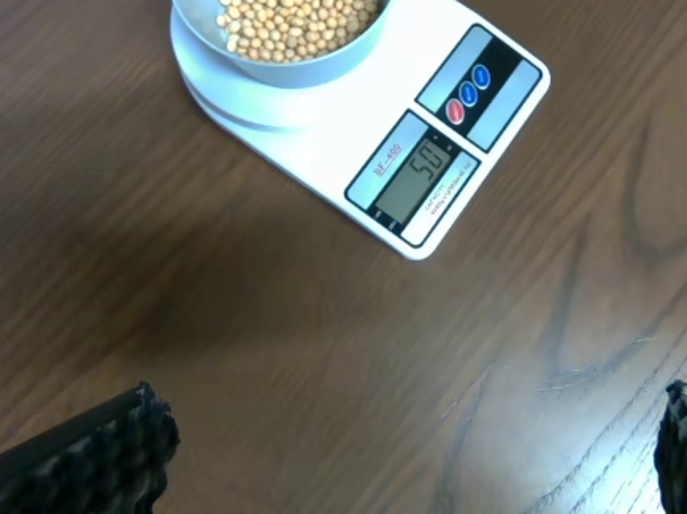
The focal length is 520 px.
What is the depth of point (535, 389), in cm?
30.1
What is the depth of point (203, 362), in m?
0.297
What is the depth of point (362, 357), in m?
0.301
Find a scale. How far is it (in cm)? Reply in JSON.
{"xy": [392, 137], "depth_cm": 30.7}
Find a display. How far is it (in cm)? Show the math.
Position in the image: (427, 162)
Edges: (388, 213), (439, 147)
Size in pixels = √((439 - 388)² + (213 - 147)²) = 83 px
Actual size ≈ 5.1 cm
Distance = focal length × actual size / size in pixels = 520 × 5.1 / 83 = 32.0 cm
